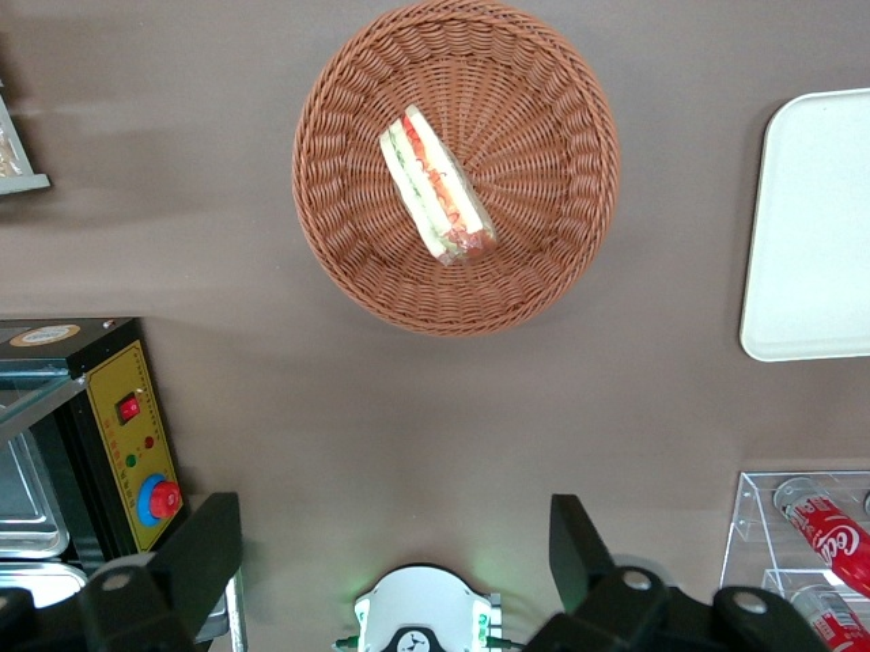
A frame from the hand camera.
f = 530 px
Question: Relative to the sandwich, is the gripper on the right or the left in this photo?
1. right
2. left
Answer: 2. left

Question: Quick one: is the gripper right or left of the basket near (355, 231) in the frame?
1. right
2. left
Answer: 1. right

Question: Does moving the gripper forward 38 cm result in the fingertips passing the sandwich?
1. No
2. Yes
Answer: 2. Yes

